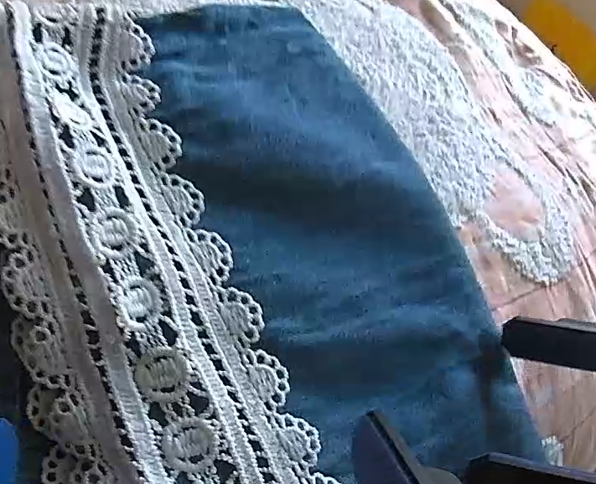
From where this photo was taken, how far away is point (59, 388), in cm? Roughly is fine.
Roughly 11 centimetres.
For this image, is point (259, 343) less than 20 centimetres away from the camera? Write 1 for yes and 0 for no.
1
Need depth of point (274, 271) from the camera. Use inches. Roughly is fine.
It's 6 inches away.
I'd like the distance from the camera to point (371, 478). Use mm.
I'd say 101 millimetres.
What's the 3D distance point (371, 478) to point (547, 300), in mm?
My estimate is 182 millimetres.
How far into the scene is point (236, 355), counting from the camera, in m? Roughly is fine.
I'd say 0.14 metres.
